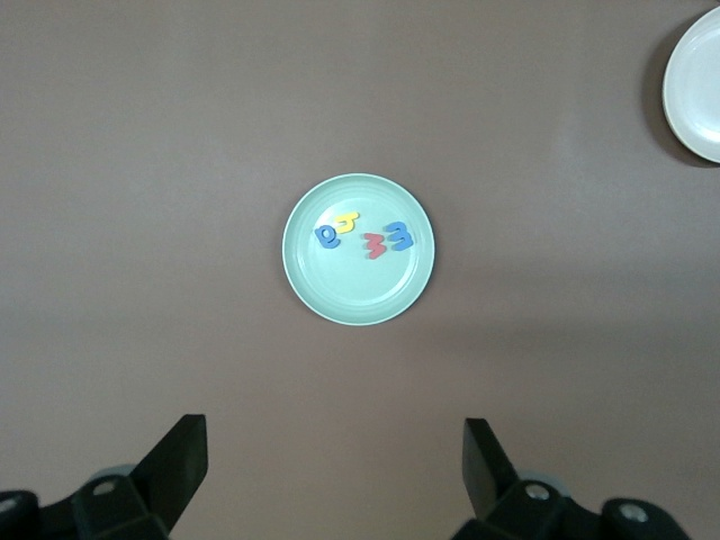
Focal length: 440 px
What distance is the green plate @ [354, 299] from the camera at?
Close to 594mm.
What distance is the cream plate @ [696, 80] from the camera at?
Close to 555mm.
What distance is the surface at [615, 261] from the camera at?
Close to 591mm.
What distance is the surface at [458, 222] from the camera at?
Close to 589mm.
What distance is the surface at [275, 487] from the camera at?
Close to 635mm.
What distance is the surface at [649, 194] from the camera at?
Close to 580mm.
